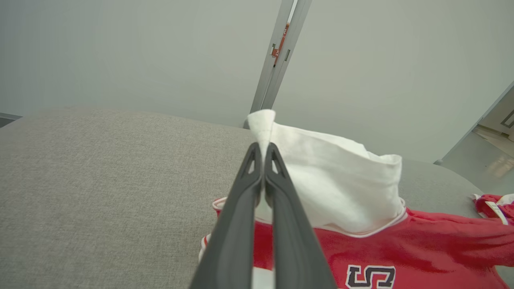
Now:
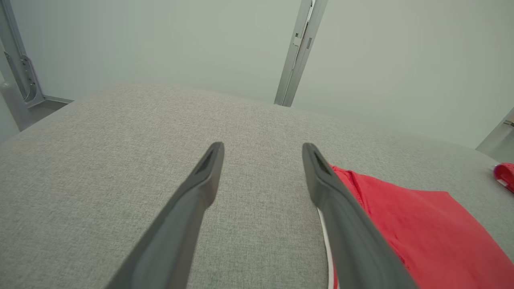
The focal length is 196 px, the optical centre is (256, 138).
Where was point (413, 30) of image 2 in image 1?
[392, 46]
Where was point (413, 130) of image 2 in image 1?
[386, 143]
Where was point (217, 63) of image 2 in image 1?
[182, 73]
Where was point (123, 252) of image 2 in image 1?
out of view
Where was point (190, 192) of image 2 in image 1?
moved
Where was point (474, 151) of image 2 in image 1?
[450, 173]
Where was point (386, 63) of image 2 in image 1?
[364, 78]
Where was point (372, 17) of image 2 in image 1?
[353, 30]
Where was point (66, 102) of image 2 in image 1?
out of view
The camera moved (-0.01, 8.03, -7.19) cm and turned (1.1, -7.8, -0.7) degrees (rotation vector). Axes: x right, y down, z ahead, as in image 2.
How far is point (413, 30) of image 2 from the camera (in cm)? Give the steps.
In image 1: (392, 46)
Lens distortion: too large to triangulate
Estimated depth ≈ 63.2 cm
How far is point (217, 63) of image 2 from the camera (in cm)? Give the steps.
In image 1: (182, 73)
Lens distortion: small
With the camera's turn undone = (182, 73) rotated by (-1.1, 7.8, 0.7) degrees = (212, 79)
Parallax in y = 79 - 63 = 16 px
Pixels from centre = 79 - 138 = -59 px
Depth = (focal length × move down - pixels from centre × move ahead) / parallax = (196 × 8.03 - (-59) × (-7.19)) / 16 = (1573.88 - 424.21) / 16 = 1149.67 / 16 = 71.9 cm
